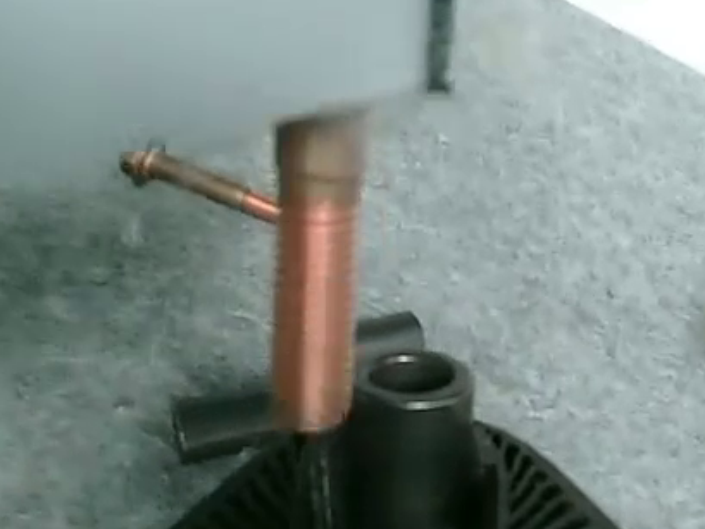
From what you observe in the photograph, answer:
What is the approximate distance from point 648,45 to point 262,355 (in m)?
0.32

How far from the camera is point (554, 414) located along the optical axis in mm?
247

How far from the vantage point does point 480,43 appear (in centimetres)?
41.5

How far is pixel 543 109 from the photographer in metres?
0.38

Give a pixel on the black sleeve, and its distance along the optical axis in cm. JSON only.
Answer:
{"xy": [402, 498], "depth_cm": 10.8}

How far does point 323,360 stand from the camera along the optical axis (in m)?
0.09

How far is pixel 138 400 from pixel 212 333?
0.104 feet

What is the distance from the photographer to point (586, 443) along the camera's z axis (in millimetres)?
241

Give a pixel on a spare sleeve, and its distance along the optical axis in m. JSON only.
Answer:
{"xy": [223, 428], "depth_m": 0.219}

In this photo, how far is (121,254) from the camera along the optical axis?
0.890 feet

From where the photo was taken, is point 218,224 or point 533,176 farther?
point 533,176

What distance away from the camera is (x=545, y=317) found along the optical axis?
10.94 inches

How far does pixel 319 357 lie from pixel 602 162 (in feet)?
0.96

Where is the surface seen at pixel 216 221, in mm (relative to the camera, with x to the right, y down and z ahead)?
(-48, -15, 288)

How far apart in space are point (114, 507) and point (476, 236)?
0.534 feet

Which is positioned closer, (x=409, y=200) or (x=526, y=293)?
(x=526, y=293)

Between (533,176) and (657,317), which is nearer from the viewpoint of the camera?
(657,317)

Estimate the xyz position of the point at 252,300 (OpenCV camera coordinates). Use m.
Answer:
(-0.033, 0.012, 0.264)

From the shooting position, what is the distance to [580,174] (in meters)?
0.34
